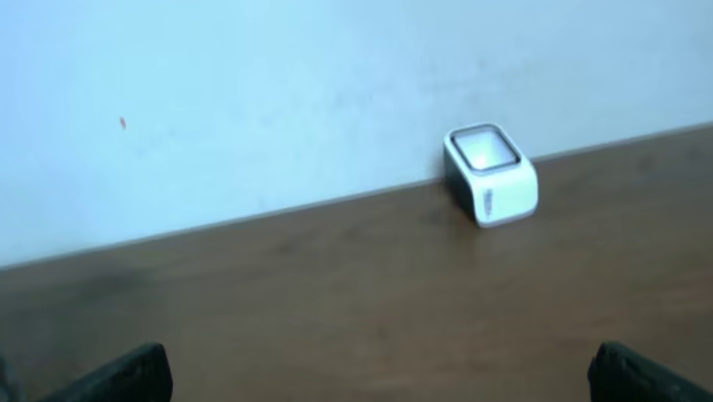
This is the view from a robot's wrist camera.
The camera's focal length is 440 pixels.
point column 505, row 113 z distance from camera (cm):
64.5
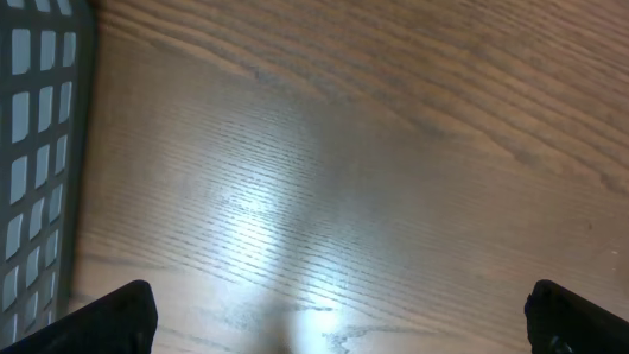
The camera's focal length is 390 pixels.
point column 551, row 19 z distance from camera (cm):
27.6
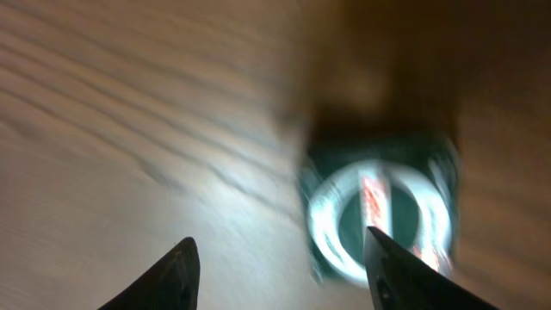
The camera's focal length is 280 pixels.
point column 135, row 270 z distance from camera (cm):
18.8
